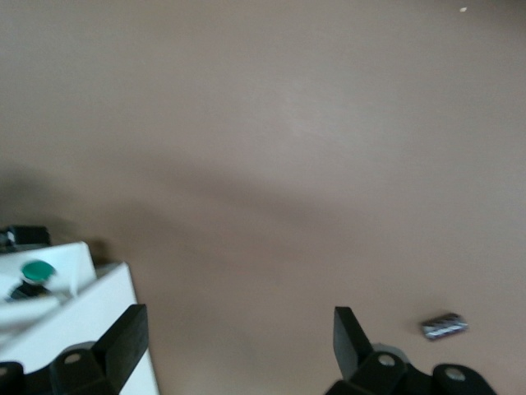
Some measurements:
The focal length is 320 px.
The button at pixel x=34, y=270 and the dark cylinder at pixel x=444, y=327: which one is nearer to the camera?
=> The button, by the look of it.
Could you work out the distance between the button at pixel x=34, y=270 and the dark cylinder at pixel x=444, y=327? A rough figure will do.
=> They're about 25 in apart.
